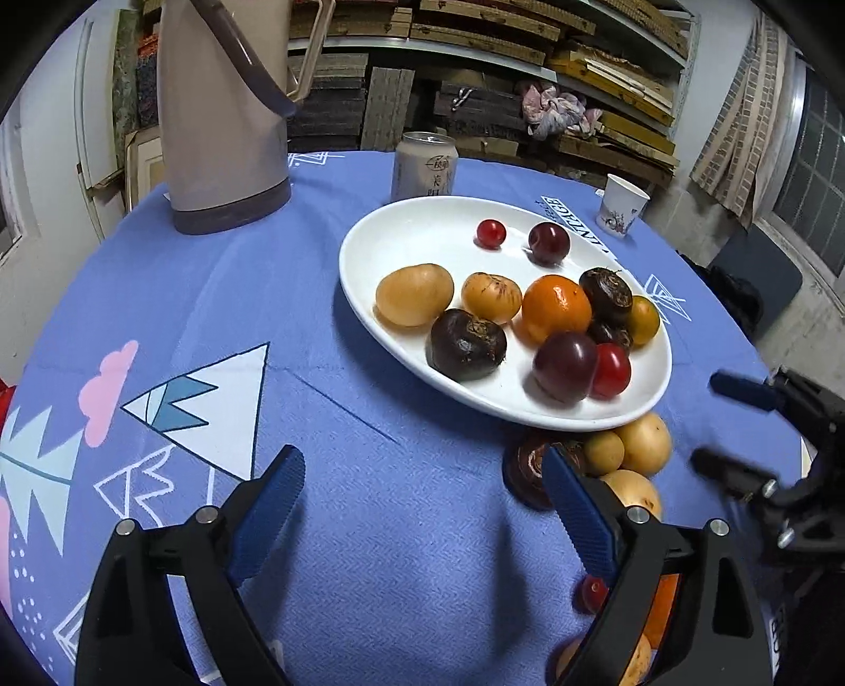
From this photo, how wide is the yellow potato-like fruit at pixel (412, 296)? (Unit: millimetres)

44

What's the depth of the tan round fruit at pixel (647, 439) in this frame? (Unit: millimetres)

148

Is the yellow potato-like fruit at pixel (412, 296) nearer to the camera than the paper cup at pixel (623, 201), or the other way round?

yellow potato-like fruit

